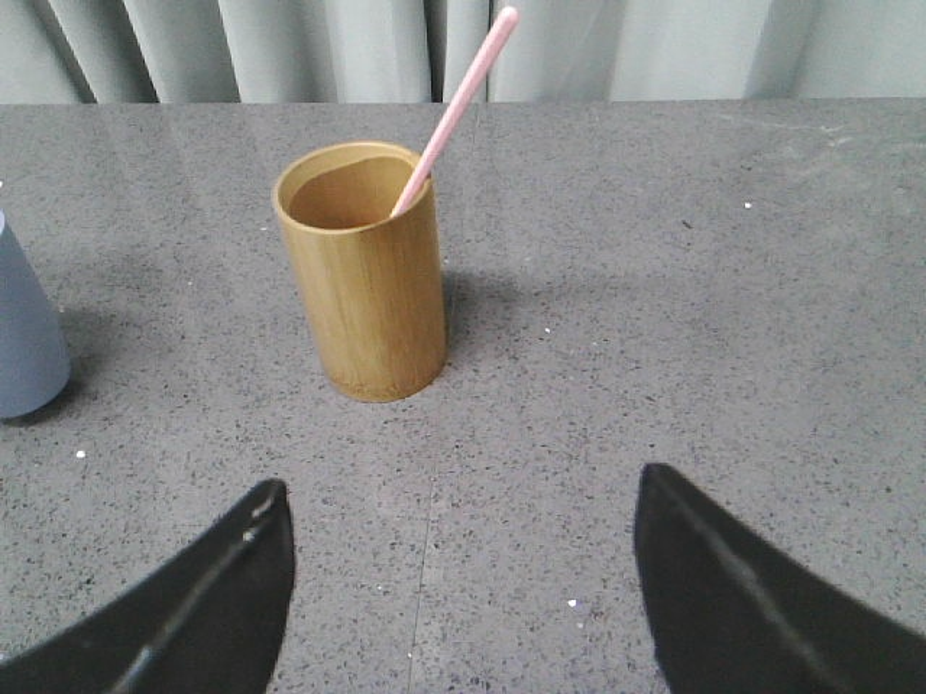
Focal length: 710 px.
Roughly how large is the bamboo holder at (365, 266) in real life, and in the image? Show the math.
Actual size ≈ 14.7 cm
Edge pixels: (339, 145), (409, 394)
Size in pixels = sqrt((409 - 339)^2 + (394 - 145)^2) = 259 px
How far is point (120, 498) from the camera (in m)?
0.388
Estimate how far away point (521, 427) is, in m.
0.409
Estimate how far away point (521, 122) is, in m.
0.652
